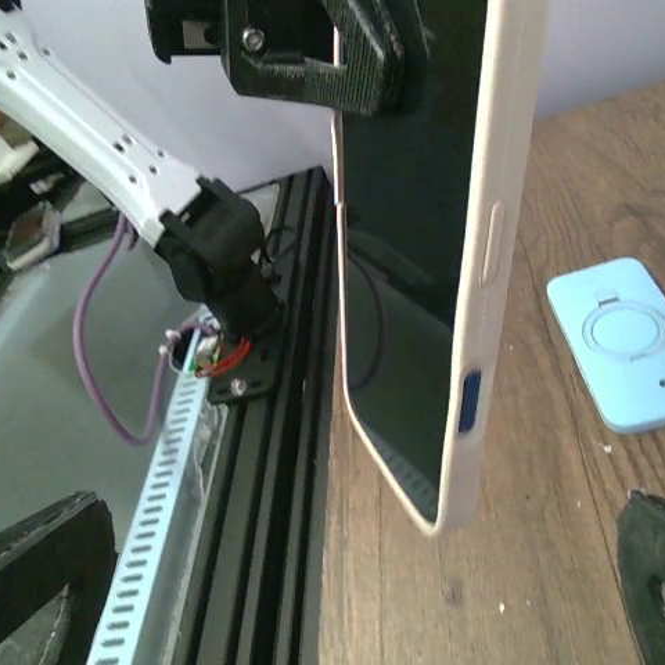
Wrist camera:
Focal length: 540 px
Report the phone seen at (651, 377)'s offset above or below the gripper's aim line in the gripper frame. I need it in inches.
It's 4.2 in down.

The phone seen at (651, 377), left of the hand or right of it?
From what I can see, right.

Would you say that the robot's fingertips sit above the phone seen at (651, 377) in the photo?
No.

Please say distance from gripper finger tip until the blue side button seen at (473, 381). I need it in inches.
1.9 in away.

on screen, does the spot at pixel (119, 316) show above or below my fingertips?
In the image, the spot at pixel (119, 316) is above the fingertips.

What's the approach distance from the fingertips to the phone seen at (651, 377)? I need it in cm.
That'd be 24.1 cm.

